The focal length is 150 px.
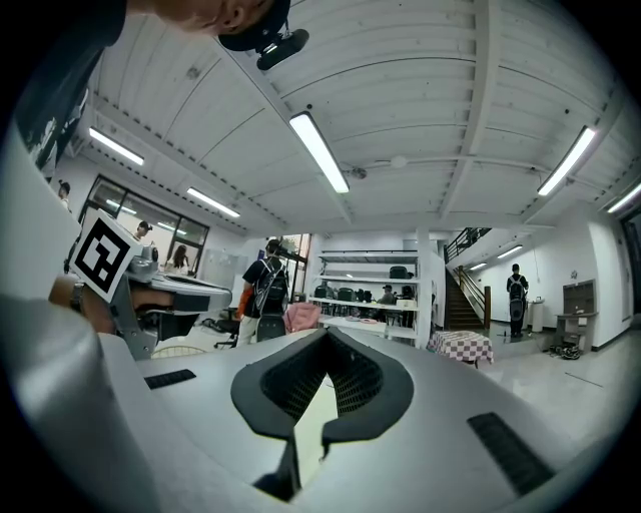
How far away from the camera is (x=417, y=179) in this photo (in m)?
1.924

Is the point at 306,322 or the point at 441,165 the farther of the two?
the point at 306,322

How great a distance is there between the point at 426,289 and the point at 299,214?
119.92 inches

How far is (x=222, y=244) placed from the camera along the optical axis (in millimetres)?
4111

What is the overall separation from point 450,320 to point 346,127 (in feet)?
18.409

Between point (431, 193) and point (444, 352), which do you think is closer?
point (444, 352)

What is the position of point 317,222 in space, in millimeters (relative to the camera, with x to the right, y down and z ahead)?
(-261, -802, 3711)

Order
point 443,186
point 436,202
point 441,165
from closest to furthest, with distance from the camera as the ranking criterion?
point 441,165
point 443,186
point 436,202

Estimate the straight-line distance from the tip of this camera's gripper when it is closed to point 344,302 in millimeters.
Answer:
2580

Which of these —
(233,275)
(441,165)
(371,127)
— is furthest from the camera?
(233,275)

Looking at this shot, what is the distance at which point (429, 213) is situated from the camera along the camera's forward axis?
2.714m

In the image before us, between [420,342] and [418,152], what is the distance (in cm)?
275.0

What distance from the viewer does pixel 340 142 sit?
155.5 cm

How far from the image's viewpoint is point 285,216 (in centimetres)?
365.0

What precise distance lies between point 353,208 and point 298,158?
1531mm

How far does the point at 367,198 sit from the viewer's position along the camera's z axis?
2.633 metres

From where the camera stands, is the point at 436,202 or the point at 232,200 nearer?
the point at 436,202

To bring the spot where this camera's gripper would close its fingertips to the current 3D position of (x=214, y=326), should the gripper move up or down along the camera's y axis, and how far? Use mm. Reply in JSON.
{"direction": "down", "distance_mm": 1599}

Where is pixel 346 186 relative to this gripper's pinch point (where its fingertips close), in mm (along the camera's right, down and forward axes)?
(231, -926, 1725)

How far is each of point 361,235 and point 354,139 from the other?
18.947 feet

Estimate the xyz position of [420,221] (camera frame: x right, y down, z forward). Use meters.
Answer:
(1.859, -0.674, 2.770)

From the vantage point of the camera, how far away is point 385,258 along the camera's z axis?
96.87 inches

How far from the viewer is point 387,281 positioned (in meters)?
2.384

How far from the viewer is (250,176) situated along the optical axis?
7.323 feet

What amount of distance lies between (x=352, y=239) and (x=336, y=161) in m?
5.796

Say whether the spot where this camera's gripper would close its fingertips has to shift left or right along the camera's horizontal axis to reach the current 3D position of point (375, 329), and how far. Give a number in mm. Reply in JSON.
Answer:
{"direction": "right", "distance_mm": 611}

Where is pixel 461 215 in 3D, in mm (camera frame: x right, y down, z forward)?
(2693, -797, 2446)
